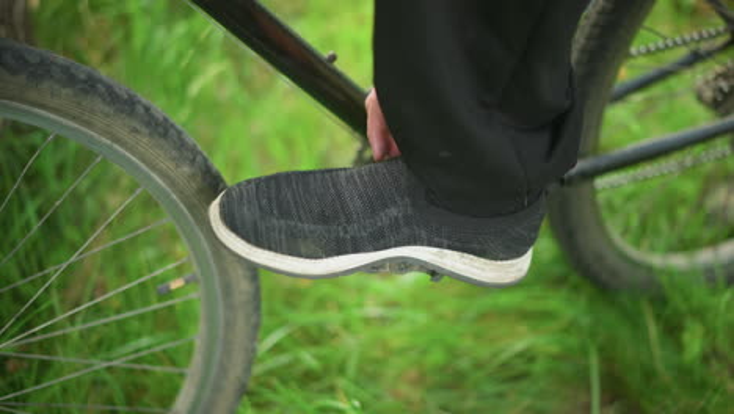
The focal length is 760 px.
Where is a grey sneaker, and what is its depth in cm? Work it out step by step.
Pixel: (369, 228)
Opposite edges: (209, 209), (532, 243)
Size in the image = sqrt((532 - 209)**2 + (243 - 209)**2) = 325 px
True size ~ 28.3 cm
Distance from the camera = focal length * true size / size in the image = 760 * 28.3 / 325 = 66.2 cm
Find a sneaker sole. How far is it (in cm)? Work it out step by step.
Pixel: (378, 261)
Opposite edges: (221, 242), (526, 273)
Size in the image = sqrt((526 - 221)**2 + (273 - 242)**2) = 307 px
True size ~ 27.2 cm
Distance from the camera = focal length * true size / size in the image = 760 * 27.2 / 307 = 67.3 cm
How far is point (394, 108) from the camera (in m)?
0.61
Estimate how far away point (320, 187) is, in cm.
66.6
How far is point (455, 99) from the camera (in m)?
0.59
